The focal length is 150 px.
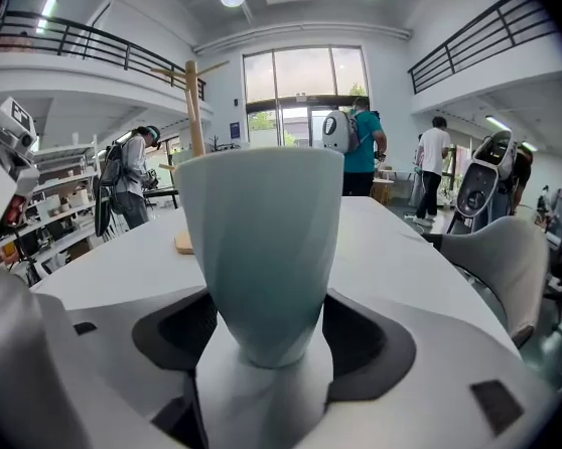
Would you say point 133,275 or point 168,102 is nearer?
point 133,275

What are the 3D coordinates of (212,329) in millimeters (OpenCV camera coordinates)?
(-39, 61, 73)

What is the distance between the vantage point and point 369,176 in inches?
57.61

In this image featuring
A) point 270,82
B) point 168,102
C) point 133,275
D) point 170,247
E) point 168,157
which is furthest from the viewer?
point 168,157

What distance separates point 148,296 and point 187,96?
31.5 cm

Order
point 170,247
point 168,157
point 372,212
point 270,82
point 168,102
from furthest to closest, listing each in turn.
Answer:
point 168,157
point 270,82
point 168,102
point 372,212
point 170,247

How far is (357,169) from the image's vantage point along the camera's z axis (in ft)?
4.67

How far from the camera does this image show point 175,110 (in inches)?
94.44

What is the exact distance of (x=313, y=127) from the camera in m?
3.66

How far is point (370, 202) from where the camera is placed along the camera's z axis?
42.6 centimetres

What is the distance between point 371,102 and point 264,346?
4.67 m

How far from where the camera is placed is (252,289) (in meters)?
0.05

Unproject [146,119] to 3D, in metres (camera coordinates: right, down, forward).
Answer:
(-3.273, -2.579, 2.429)

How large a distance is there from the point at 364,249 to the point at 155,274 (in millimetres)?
307

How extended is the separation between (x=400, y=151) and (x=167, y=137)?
6.91 meters

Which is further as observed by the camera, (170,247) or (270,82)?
(270,82)

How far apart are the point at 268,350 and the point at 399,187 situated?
440.0cm

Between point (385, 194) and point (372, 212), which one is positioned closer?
point (372, 212)

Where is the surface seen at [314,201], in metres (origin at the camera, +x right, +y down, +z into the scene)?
(0.010, -0.006, 0.043)

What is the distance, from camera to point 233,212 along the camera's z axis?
0.04m

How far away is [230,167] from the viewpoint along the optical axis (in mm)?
35

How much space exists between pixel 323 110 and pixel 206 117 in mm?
3199

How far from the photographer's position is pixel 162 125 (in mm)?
3176
